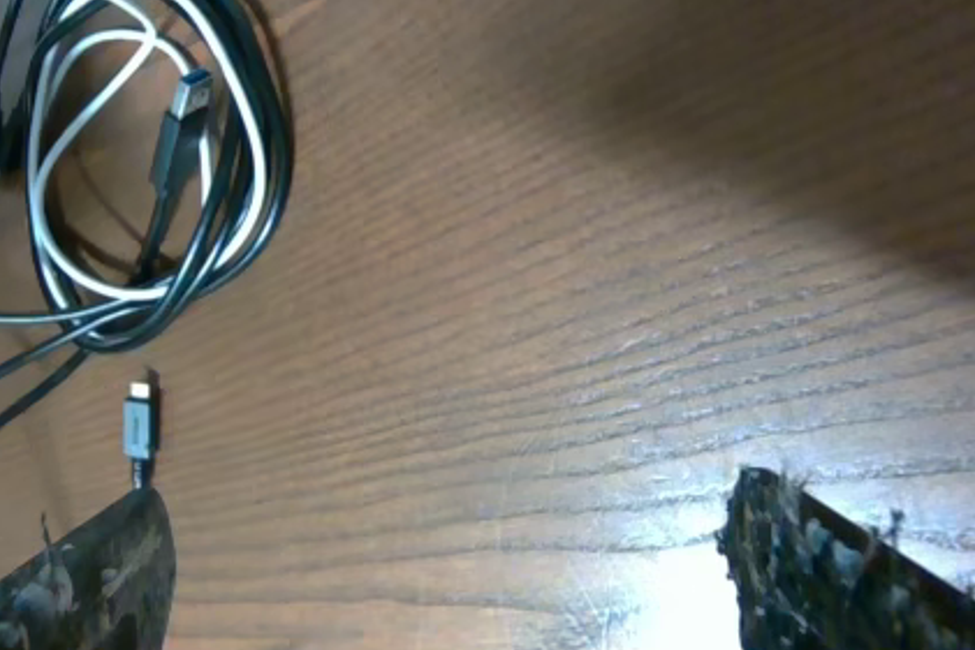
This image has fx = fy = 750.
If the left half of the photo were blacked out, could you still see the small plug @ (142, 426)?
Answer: no
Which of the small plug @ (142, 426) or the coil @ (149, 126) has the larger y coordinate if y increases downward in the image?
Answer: the small plug
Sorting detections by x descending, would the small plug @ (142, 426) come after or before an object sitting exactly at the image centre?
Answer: after
